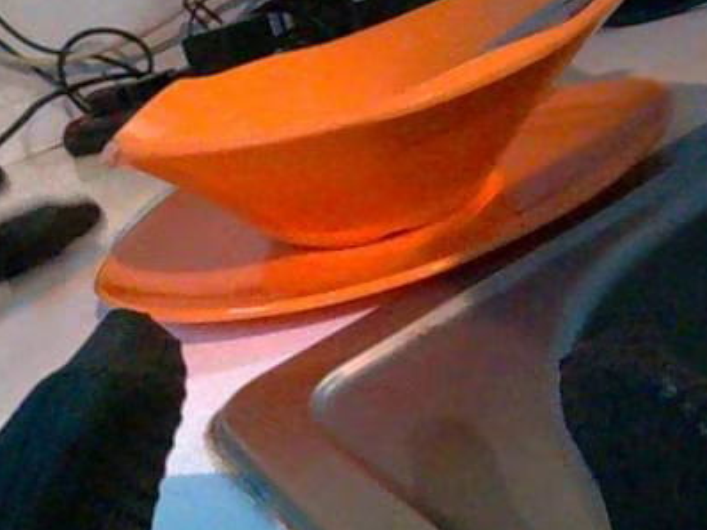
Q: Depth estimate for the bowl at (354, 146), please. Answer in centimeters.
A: Approx. 20.7 centimeters.
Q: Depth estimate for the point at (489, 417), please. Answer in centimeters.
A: Approx. 16.7 centimeters.
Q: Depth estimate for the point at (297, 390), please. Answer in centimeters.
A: Approx. 19.4 centimeters.
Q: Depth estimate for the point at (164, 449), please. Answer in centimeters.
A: Approx. 9.0 centimeters.
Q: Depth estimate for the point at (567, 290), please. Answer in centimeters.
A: Approx. 21.1 centimeters.
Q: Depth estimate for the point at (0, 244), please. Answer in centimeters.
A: Approx. 33.7 centimeters.
